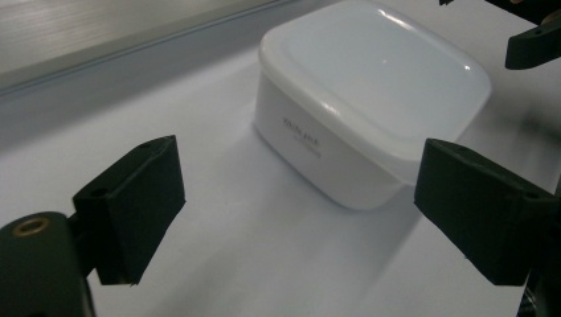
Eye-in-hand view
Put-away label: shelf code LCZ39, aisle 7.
What's nearer the camera in this picture, the surface at column 361, row 275 or the surface at column 234, row 98?
surface at column 361, row 275
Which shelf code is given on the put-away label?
LCZ39
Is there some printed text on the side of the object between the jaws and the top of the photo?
Yes, there is small printed text on its side.
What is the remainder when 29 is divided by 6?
The remainder is 5.
What's the depth of the container near column 369, row 85 in this frame (mm)?
150
Less than 240mm between the lens and the surface at column 87, row 171?
yes
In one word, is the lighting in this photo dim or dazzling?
Dim
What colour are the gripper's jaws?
Black
